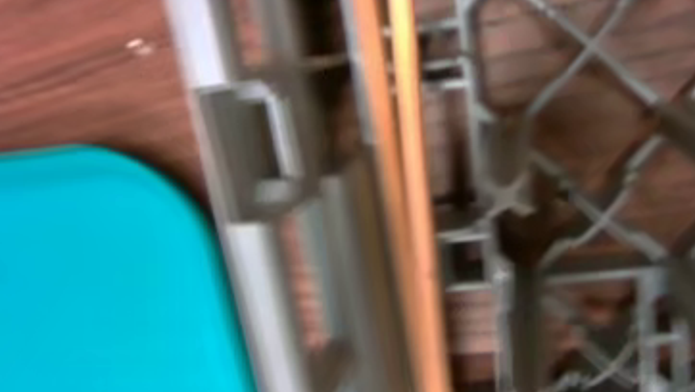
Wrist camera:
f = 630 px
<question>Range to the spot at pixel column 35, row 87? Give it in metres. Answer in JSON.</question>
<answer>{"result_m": 0.267}</answer>
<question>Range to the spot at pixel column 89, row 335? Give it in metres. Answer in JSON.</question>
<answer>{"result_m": 0.290}</answer>
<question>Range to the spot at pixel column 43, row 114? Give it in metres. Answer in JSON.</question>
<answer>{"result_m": 0.270}</answer>
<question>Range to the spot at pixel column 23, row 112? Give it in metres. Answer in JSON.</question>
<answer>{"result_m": 0.272}</answer>
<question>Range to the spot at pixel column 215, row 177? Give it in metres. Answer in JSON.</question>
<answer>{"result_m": 0.139}</answer>
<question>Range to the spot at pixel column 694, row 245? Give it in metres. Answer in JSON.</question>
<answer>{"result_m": 0.195}</answer>
